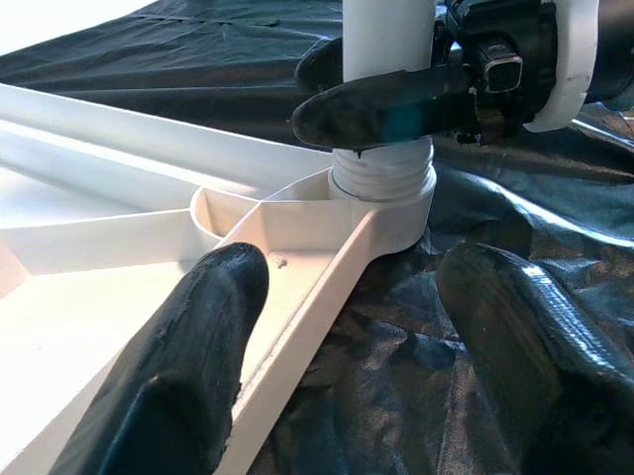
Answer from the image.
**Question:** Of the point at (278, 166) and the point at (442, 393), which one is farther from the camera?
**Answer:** the point at (278, 166)

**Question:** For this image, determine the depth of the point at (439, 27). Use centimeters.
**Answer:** ~15.4 centimeters

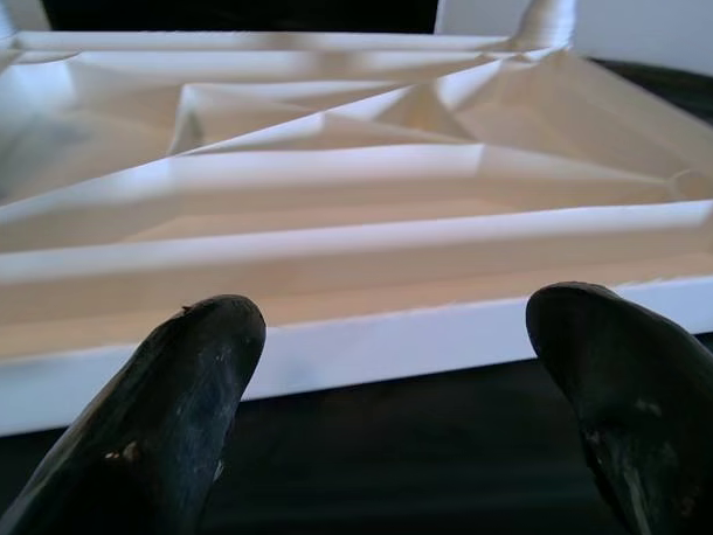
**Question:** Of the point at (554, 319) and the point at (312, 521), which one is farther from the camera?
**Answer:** the point at (312, 521)

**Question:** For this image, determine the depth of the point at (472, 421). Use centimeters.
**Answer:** ~17.6 centimeters

